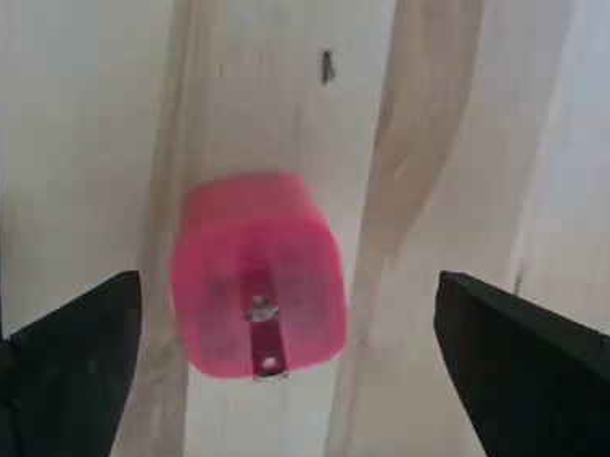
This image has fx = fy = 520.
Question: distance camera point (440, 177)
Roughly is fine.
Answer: 139 mm

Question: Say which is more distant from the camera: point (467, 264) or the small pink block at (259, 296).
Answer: point (467, 264)

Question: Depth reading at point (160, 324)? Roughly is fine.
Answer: 140 mm

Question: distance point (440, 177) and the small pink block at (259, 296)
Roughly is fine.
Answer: 63 mm

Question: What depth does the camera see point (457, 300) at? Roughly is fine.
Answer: 102 mm

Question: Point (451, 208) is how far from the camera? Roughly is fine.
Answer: 142 mm

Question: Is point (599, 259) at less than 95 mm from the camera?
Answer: no

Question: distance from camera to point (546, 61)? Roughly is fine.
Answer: 133 mm

